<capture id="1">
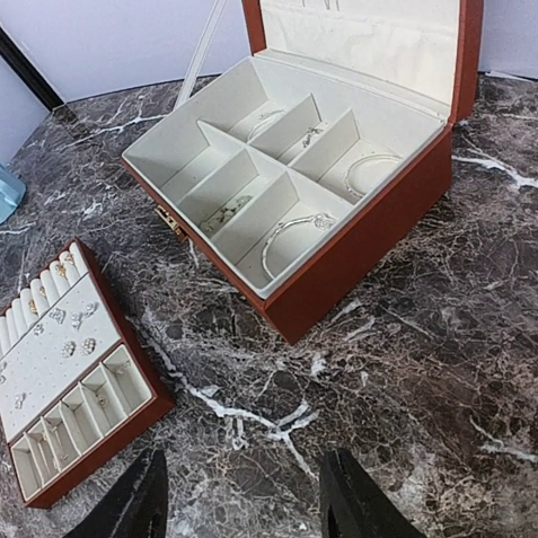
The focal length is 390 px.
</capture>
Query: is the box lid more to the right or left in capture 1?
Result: right
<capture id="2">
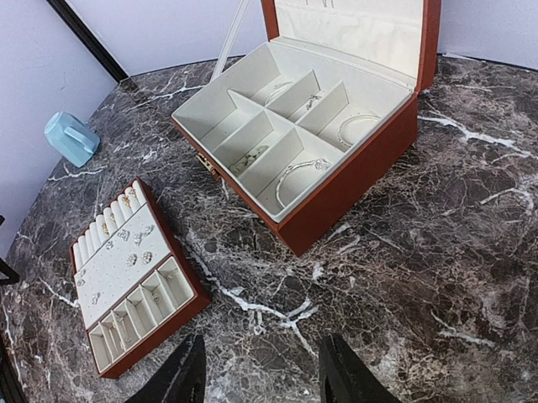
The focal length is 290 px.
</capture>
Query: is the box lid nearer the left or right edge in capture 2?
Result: right
